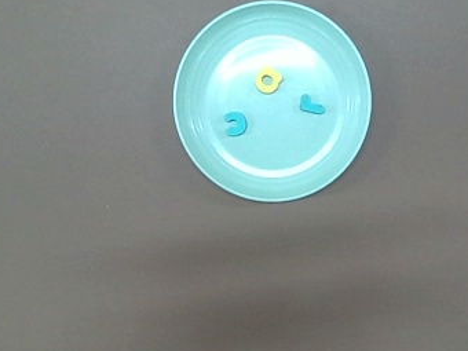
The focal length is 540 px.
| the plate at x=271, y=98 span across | 20 centimeters. |
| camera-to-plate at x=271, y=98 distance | 55 centimeters. |
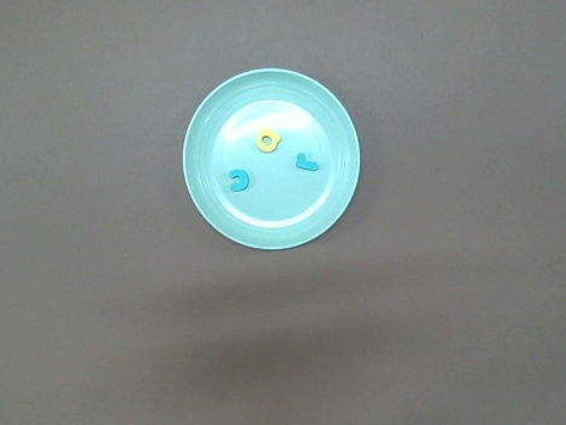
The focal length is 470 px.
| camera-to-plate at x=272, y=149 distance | 54 centimeters. |
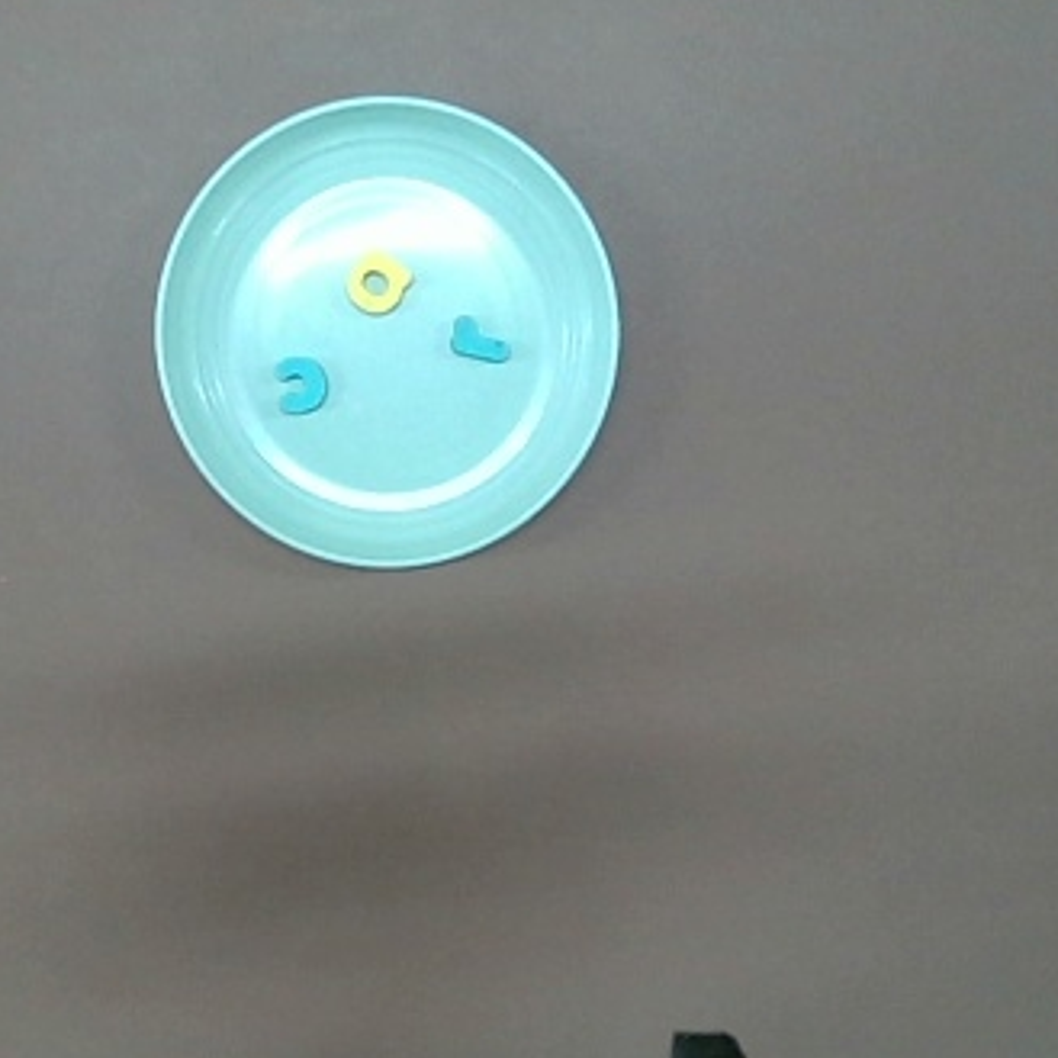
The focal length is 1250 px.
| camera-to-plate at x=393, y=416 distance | 56 centimeters. |
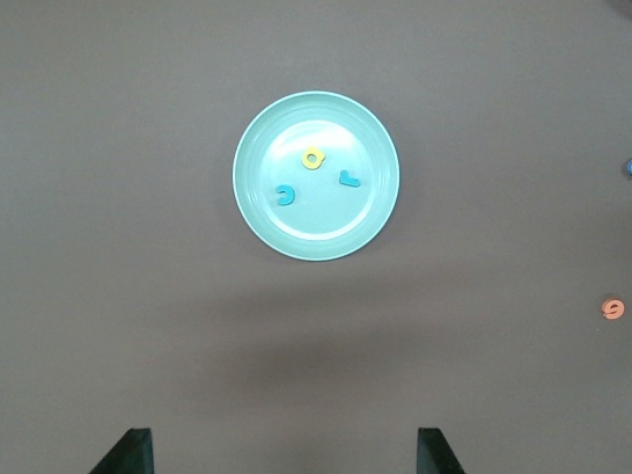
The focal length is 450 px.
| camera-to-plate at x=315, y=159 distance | 55 centimeters. |
